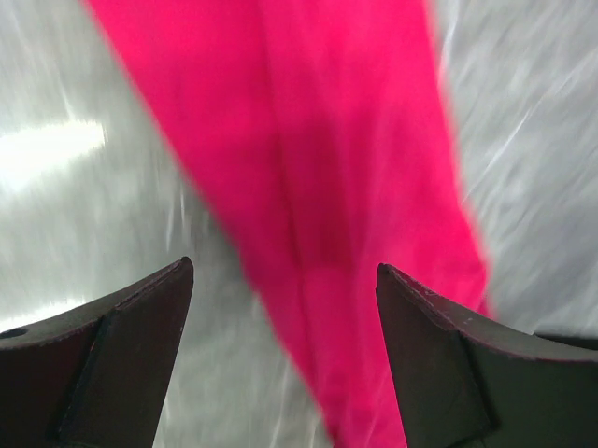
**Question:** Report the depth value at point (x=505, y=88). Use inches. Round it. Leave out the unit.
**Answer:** 10

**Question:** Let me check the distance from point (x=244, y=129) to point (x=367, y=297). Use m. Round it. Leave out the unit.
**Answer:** 0.13

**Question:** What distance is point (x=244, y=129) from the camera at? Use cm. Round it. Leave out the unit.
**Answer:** 20

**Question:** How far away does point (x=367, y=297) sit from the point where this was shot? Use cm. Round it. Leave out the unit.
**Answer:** 24

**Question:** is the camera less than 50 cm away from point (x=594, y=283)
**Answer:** yes

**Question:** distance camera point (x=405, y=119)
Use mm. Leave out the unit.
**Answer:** 233

